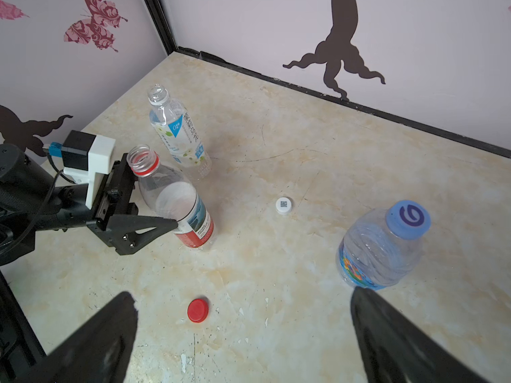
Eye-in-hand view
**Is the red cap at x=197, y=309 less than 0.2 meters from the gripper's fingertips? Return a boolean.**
False

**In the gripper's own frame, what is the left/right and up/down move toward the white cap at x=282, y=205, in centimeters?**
Move 6.9 centimeters right and 15.2 centimeters down.

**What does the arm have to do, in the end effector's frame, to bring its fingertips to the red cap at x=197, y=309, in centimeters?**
In the tool frame, the offset from the fingertips to the red cap at x=197, y=309 is 7.7 centimeters left, 25.2 centimeters down and 16.8 centimeters forward.

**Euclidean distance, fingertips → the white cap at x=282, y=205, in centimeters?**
Around 33.7 centimeters to the white cap at x=282, y=205.

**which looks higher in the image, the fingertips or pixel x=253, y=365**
The fingertips are higher in the image.

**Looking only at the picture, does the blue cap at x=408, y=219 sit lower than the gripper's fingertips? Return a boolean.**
False.

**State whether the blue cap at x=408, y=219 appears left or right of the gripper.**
Right, judging by the image.

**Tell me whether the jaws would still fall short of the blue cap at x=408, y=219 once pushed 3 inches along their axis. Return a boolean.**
True

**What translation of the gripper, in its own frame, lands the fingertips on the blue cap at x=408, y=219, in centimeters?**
It's 14.5 centimeters right, 3.7 centimeters down and 10.2 centimeters forward in the gripper's frame.

